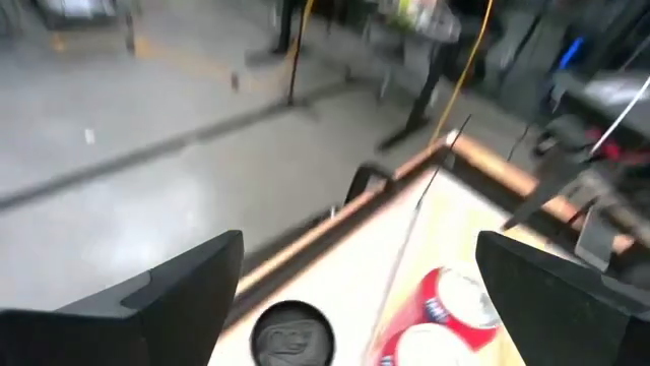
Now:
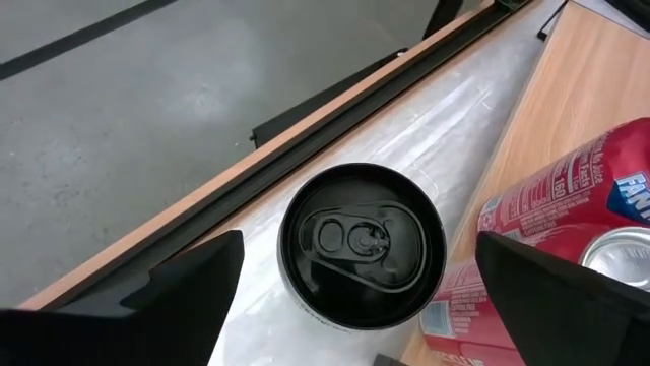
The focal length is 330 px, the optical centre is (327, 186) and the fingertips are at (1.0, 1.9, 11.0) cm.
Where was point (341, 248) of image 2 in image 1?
[281, 346]
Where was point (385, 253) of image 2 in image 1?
[305, 348]
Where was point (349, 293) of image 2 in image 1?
out of view
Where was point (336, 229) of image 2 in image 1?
[280, 336]
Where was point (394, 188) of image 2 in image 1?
[311, 313]
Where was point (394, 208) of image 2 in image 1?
[311, 324]
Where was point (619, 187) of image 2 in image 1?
[427, 304]
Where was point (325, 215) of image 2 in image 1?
[274, 329]
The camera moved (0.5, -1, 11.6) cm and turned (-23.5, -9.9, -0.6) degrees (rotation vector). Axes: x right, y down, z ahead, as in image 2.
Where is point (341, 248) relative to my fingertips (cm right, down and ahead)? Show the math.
Same point in image 1: (281, 346)
Lens distortion: small
With the camera's turn undone = (281, 346) rotated by (23.5, 9.9, 0.6) degrees = (340, 199)
Shift in y = 199 - 248 = -49 px
Pixels from centre = 199 - 186 = 13 px
Depth = (focal length * move down - pixels from centre * move ahead) / shift = (330 * (-1) - 13 * 11.6) / (-49) = (-330 - 150.8) / (-49) = -480.8 / (-49) = 9.8 cm
Right of the camera = (x - centre x) * depth / focal length = (341 - 327) * 9.8 / 330 = 0.4 cm
Down from the camera = (y - centre y) * depth / focal length = (248 - 186) * 9.8 / 330 = 1.8 cm
Offset = (right, down, depth) - fingertips = (0.4, 1.8, 9.8) - (1.0, 1.9, 11.0) = (-0.6, -0.1, -1.2) cm
If I closed now, would that point be between the fingertips? yes
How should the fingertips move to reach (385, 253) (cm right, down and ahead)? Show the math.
Same point in image 1: (305, 348)
Lens distortion: small
With the camera's turn undone = (305, 348) rotated by (23.5, 9.9, 0.6) degrees = (361, 201)
Shift in y = 201 - 253 = -52 px
Pixels from centre = 201 - 186 = 15 px
Depth = (focal length * move down - pixels from centre * move ahead) / shift = (330 * (-1) - 15 * 11.6) / (-52) = (-330 - 174) / (-52) = -504 / (-52) = 9.7 cm
Right of the camera = (x - centre x) * depth / focal length = (385 - 327) * 9.7 / 330 = 1.7 cm
Down from the camera = (y - centre y) * depth / focal length = (253 - 186) * 9.7 / 330 = 2.0 cm
Offset = (right, down, depth) - fingertips = (1.7, 2.0, 9.7) - (1.0, 1.9, 11.0) = (0.7, 0.1, -1.3) cm
If I closed now, would that point be between the fingertips? yes
